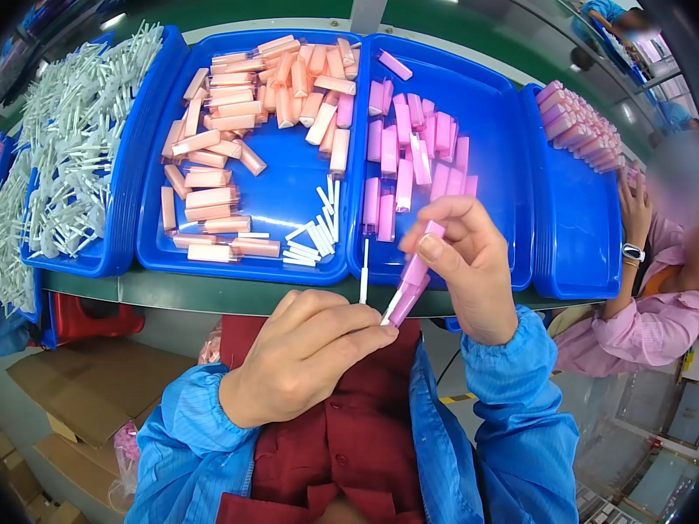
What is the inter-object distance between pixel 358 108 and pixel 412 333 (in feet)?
1.311

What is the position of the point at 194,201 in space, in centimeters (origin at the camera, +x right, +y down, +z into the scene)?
(-15.6, -6.1, 23.1)

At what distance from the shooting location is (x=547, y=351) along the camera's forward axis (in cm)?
18.9

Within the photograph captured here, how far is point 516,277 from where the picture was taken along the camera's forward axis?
0.305 meters

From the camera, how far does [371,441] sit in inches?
8.36

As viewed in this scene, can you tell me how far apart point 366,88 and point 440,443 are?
371mm

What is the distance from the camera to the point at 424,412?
240 millimetres

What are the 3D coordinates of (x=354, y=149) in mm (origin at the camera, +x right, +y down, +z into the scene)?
(5, -115, 255)

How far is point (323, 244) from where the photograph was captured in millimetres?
275

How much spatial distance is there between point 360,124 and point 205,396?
31.3 centimetres

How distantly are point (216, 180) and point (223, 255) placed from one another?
0.260 ft

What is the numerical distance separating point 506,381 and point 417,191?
0.741 feet

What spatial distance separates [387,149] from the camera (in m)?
0.267

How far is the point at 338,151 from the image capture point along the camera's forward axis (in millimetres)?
268

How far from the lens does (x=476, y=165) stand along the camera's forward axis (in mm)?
348

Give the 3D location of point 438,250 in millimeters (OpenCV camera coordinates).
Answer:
(62, -8, 178)

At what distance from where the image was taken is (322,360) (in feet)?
0.504
